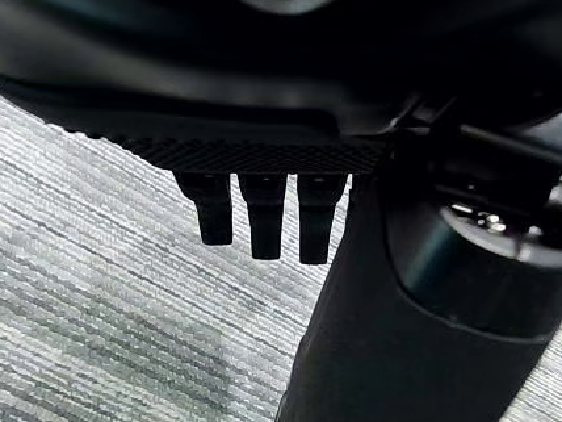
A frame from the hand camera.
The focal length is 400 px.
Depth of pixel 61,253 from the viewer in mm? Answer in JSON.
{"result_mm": 226}
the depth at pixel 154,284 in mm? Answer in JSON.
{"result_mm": 235}
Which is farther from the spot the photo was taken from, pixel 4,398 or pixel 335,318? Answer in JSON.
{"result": "pixel 4,398"}
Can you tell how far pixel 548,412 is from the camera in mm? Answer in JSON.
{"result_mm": 290}
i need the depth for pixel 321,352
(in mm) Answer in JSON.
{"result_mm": 76}
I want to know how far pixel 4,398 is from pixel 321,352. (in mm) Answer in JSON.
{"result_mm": 189}
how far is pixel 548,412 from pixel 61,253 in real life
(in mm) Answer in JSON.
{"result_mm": 360}
